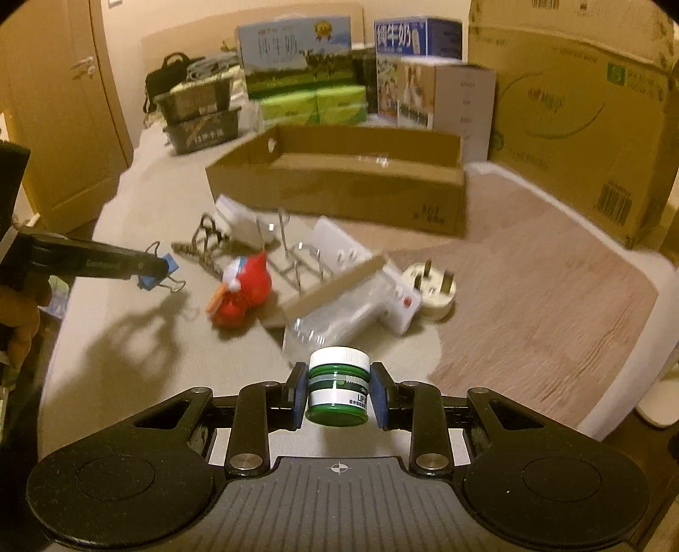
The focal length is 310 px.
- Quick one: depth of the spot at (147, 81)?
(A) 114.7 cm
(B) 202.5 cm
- A
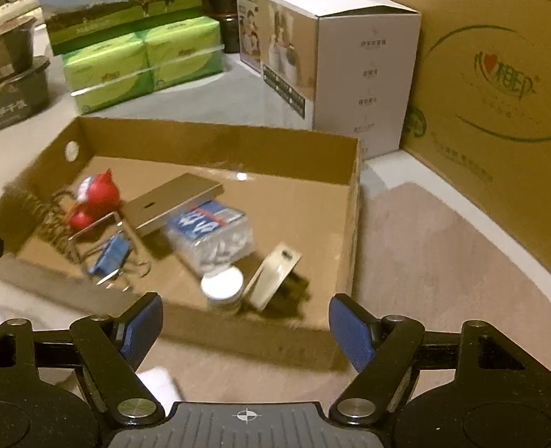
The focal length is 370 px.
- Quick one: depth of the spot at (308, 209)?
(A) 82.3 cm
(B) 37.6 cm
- B
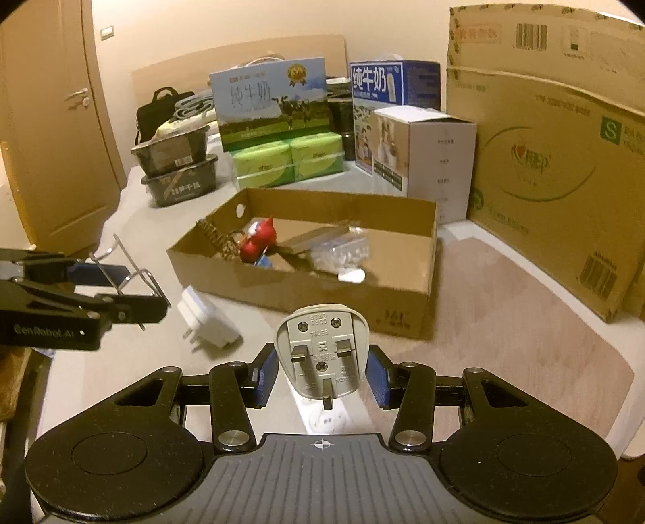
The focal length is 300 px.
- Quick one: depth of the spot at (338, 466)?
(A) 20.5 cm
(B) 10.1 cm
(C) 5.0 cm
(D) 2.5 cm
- C
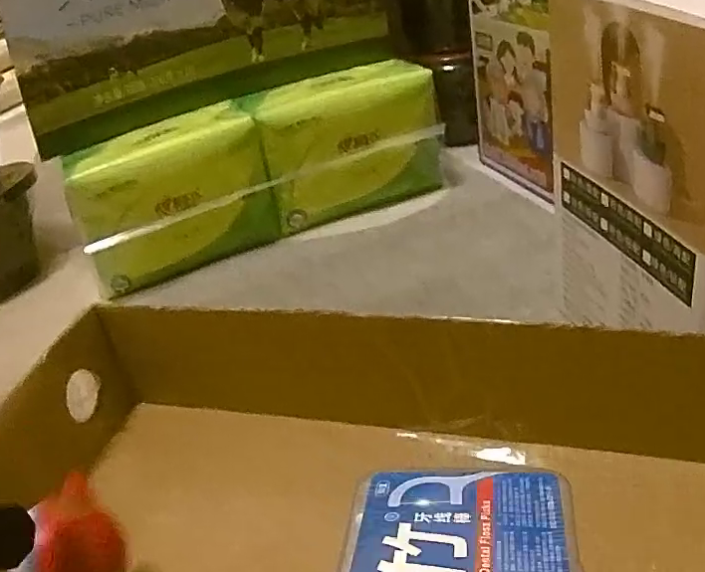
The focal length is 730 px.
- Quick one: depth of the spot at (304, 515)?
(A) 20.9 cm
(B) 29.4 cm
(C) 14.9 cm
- B
